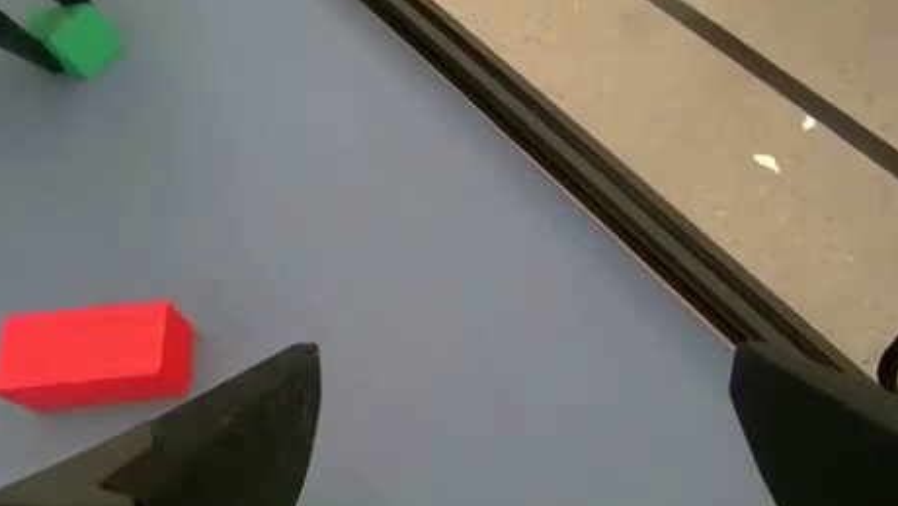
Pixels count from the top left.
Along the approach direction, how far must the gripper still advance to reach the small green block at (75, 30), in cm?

25

